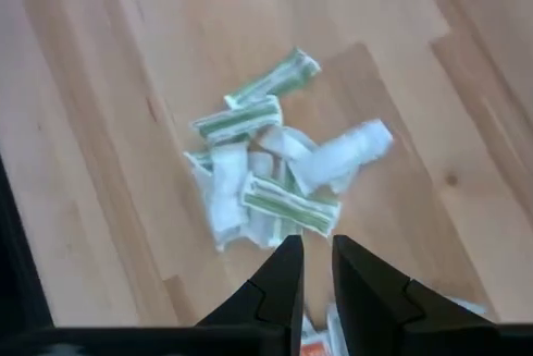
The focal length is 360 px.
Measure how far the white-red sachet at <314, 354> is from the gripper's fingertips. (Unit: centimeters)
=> 11.1 cm
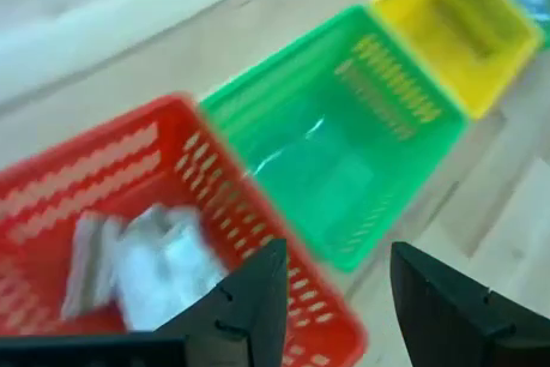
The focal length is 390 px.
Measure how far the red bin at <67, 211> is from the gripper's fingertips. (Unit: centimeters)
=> 15.4 cm
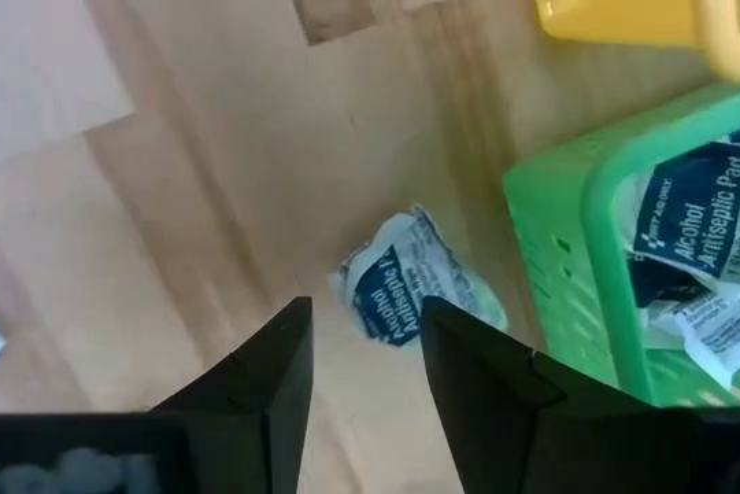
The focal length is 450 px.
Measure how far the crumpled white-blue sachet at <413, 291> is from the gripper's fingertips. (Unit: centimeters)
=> 1.2 cm
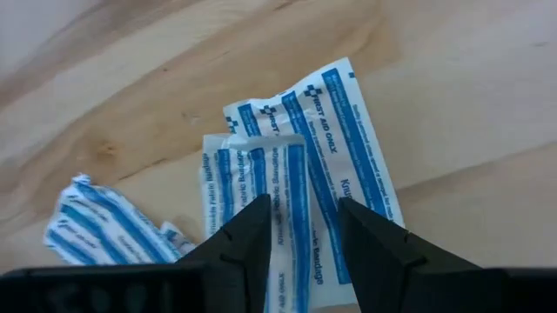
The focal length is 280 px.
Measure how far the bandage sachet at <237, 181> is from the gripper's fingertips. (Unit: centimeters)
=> 3.2 cm
